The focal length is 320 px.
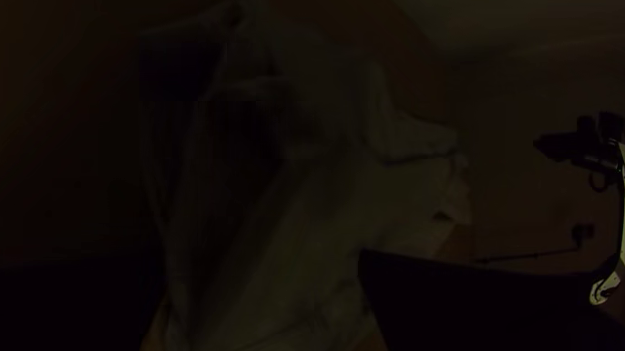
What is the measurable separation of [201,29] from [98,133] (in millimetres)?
71

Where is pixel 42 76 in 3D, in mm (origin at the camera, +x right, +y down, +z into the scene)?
(-95, -36, 77)

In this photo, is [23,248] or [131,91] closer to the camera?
[23,248]

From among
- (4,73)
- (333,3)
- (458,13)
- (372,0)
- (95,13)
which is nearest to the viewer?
(4,73)

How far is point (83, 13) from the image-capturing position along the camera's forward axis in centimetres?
9.0

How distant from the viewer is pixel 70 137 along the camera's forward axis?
8.7 cm

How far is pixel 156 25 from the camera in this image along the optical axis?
119 mm

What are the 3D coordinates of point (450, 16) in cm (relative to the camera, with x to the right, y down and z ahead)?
(35.1, -38.2, 64.8)

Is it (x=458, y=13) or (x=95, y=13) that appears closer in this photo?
(x=95, y=13)

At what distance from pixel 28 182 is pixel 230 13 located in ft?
0.403

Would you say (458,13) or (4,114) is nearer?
(4,114)

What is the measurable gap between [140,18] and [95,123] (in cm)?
5.4

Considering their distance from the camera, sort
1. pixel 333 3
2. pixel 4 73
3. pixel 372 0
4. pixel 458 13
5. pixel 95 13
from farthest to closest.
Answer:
pixel 458 13 > pixel 372 0 > pixel 333 3 > pixel 95 13 > pixel 4 73

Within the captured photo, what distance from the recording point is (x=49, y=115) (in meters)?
0.080

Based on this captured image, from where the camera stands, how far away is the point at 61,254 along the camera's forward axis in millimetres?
79

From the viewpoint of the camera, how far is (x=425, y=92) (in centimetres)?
52.3

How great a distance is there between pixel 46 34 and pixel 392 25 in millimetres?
442

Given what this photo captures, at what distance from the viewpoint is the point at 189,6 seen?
0.133 metres

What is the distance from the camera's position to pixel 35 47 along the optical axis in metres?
0.074

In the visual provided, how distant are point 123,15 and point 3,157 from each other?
0.079m

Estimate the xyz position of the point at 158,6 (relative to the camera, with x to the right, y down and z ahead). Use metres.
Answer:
(-0.070, -0.081, 0.119)

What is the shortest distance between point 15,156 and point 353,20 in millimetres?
314

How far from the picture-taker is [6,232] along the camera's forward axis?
6.3 cm
